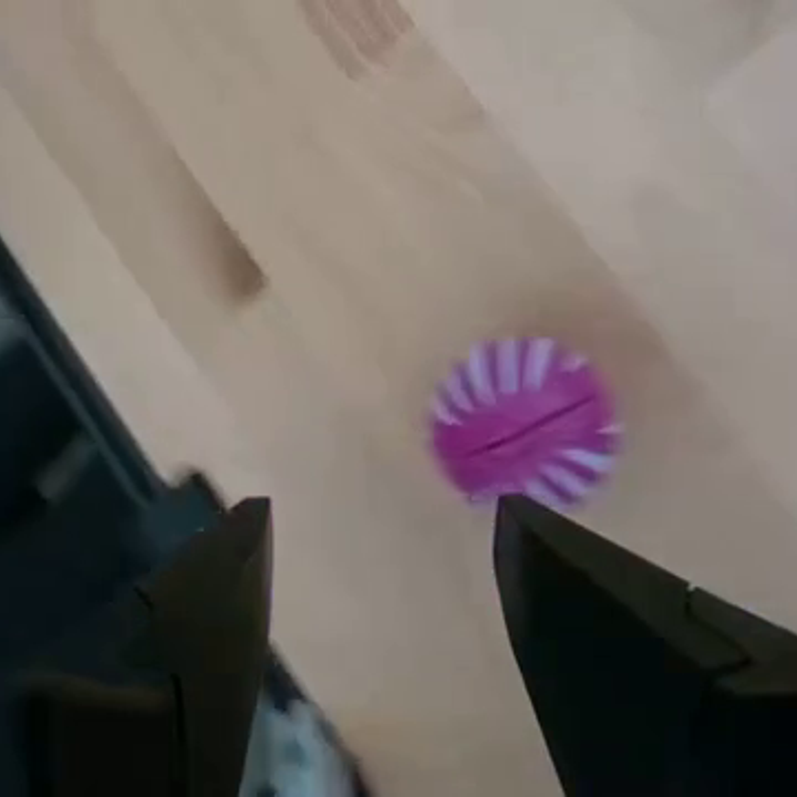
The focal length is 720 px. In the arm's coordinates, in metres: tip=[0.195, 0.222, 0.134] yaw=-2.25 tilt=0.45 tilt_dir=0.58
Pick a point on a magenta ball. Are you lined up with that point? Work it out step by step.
Magenta ball: at (525, 426)
Spot straight below the gripper: (508, 394)
Error right in the image ≈ 0.005 m
Error up in the image ≈ -0.008 m
Image right, in the arm's axes = (cos(yaw), sin(yaw)) = (cos(-2.25), sin(-2.25)) = (-0.628, -0.778)
Image up, in the arm's axes = (-sin(yaw), cos(yaw)) = (0.778, -0.628)
Move = error right * image right + error up * image up = 0.005 * (-0.628, -0.778) + (-0.008) * (0.778, -0.628) = (-0.009, 0.001) m
Goal = tip + move = (0.195, 0.222) + (-0.009, 0.001) = (0.186, 0.223) m
Length of the move = sqrt((-0.009)^2 + 0.001^2) = 0.009 m
Lined up (within 0.02 m)? 0.009 < 0.02, so yes
